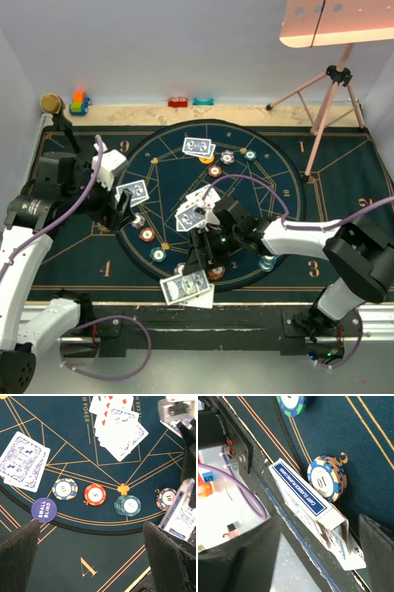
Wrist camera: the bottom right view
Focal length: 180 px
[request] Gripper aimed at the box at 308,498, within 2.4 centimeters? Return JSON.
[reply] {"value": true}
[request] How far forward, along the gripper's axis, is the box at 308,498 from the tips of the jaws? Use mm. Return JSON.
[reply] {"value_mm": 24}
